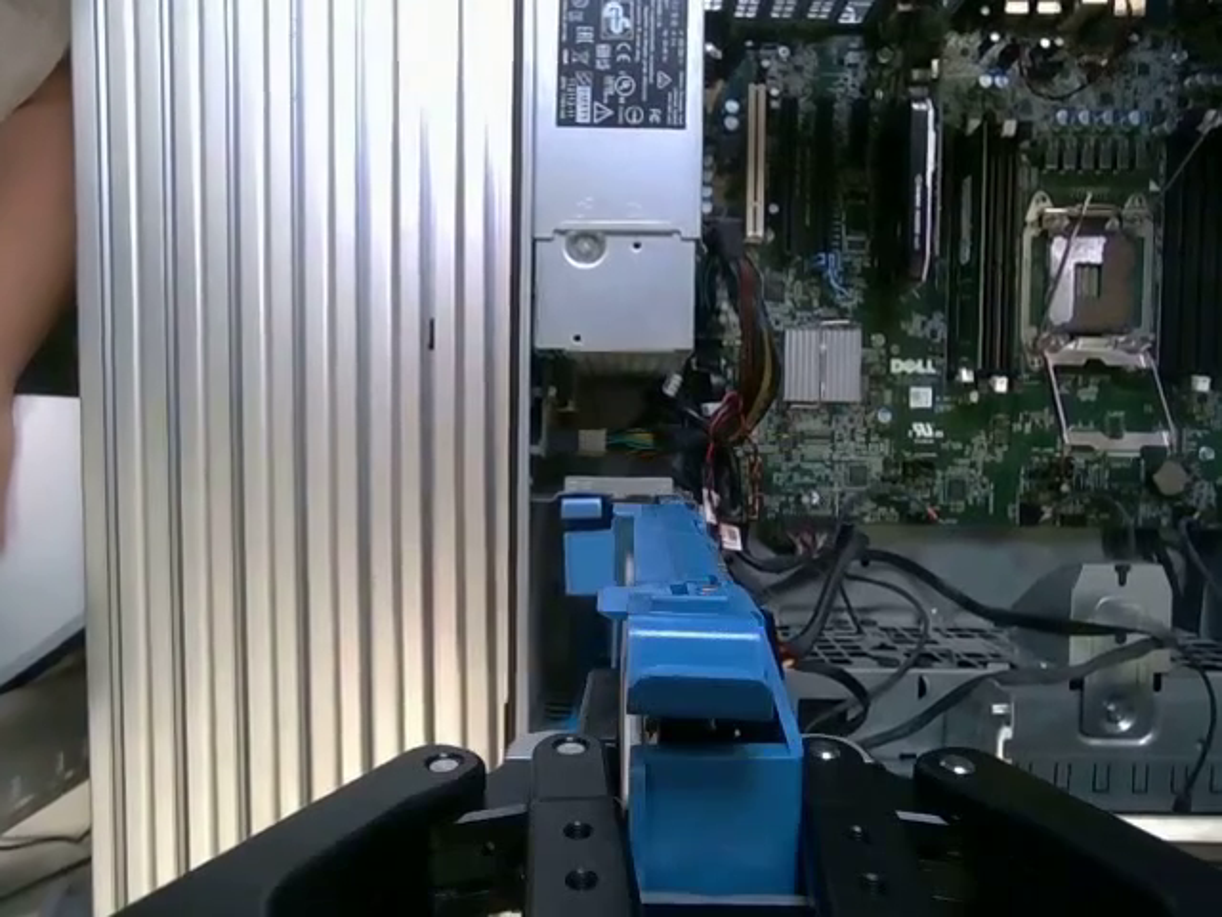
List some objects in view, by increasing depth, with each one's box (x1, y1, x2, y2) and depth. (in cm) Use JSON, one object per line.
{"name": "black cable", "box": [859, 638, 1161, 751], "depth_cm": 34.1}
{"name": "black cable", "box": [794, 659, 871, 736], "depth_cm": 35.9}
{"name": "black cable", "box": [802, 575, 932, 734], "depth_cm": 36.6}
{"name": "black cable", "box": [697, 252, 718, 332], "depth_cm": 41.6}
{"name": "green motherboard", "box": [710, 32, 1222, 525], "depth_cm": 42.5}
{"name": "black cable", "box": [735, 541, 811, 575], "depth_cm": 43.3}
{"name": "black cable", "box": [754, 552, 831, 604], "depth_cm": 44.5}

